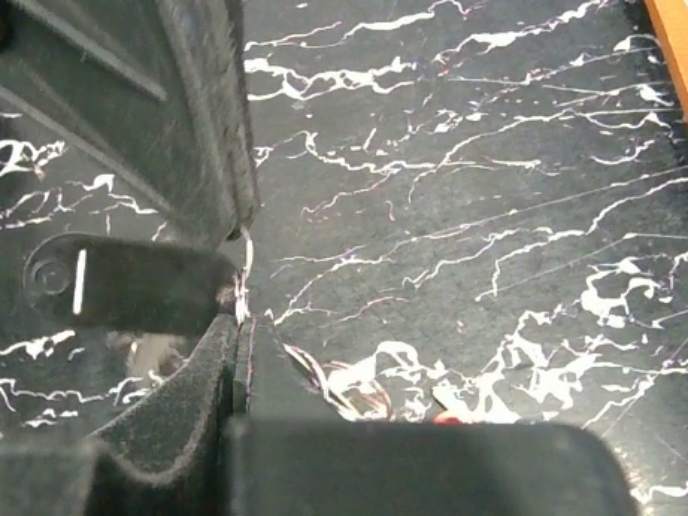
From the viewpoint of this photo, point (276, 200) is 37.6 cm away.
From the viewpoint of this photo, point (675, 333) is 34.7 cm away.
From the viewpoint of this photo, point (518, 211) is 37.7 cm away.
